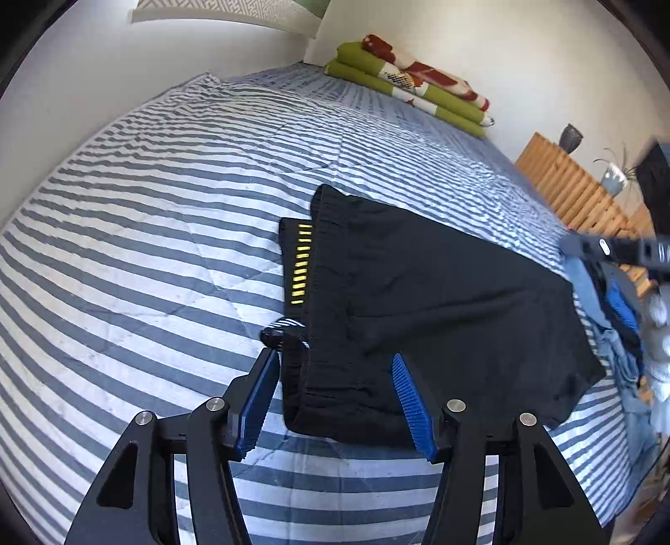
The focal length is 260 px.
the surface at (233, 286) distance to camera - 198mm
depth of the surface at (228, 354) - 165mm
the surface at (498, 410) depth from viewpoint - 185mm
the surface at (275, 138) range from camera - 380mm
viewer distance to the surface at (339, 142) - 436mm
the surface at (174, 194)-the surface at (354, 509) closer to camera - the surface at (354, 509)
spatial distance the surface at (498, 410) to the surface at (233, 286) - 260mm
